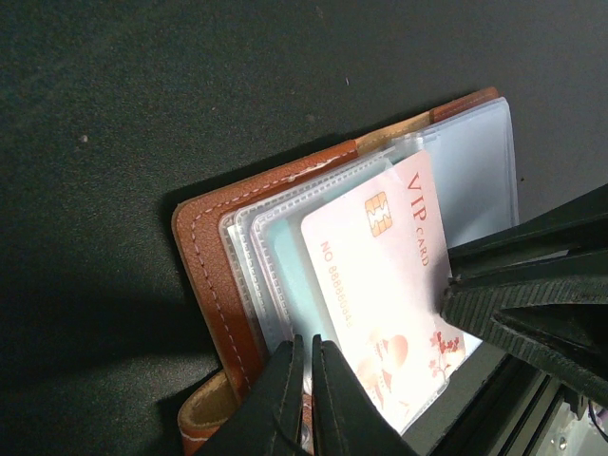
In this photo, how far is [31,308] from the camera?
0.065 meters

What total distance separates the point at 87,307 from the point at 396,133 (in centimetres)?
10.2

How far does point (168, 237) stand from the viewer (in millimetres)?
80

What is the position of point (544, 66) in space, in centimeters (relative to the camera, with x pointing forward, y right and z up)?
(21.9, 14.2, 9.8)

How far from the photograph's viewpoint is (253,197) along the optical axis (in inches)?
3.47

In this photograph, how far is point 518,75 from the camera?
0.194 m

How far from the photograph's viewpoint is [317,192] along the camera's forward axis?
96mm

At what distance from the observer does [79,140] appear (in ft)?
0.223

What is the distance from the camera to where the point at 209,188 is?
0.280 feet

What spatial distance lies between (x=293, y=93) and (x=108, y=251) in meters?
0.060

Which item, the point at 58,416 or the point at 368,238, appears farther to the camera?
the point at 368,238

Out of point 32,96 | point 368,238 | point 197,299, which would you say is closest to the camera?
point 32,96

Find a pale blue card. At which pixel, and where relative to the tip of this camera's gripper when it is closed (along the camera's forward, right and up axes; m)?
[286, 275], offset (-0.004, -0.005, 0.022)

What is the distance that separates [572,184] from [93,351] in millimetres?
316

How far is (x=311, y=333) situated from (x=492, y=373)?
16.3 cm

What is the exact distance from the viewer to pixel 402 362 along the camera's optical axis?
0.123 meters

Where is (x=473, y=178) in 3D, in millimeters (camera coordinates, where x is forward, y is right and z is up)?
(148, 67, 21)

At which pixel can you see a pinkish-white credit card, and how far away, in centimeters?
[380, 286], 11.2 centimeters

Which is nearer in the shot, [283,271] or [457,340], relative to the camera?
[283,271]
